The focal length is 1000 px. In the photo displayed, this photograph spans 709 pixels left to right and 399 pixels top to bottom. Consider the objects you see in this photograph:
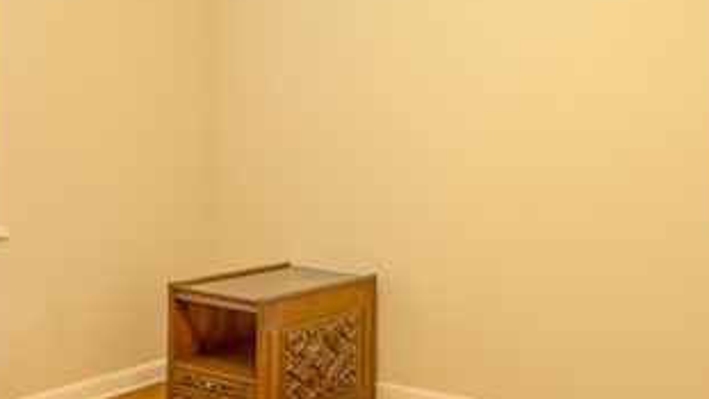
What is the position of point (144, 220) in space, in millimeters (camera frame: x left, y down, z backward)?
(976, 90, -4810)

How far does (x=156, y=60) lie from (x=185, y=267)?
103 cm

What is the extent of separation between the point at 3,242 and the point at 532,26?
2320 mm

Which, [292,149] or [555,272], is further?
[292,149]

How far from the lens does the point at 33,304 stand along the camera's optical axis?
4.36 metres

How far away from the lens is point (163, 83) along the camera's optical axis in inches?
190

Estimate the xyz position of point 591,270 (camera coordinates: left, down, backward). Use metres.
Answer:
(-0.94, 0.28, -3.91)

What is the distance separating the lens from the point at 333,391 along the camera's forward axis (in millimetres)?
4267

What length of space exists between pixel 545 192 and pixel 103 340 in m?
2.12

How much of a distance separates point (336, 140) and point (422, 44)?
0.64 metres

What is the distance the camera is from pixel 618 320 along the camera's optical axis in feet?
12.6

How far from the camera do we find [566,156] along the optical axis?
12.9 ft

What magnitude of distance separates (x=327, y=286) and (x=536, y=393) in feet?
3.19

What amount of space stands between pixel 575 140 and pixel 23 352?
2.44 metres

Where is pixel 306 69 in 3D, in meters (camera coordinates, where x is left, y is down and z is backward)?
(0.22, -0.61, -4.71)

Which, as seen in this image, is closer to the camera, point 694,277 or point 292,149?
point 694,277

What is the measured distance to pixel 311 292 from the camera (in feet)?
13.6

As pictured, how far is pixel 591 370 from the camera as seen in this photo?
12.9 feet

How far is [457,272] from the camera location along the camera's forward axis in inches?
169

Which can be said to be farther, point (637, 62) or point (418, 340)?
point (418, 340)

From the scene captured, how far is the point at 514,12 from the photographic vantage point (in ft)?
13.2
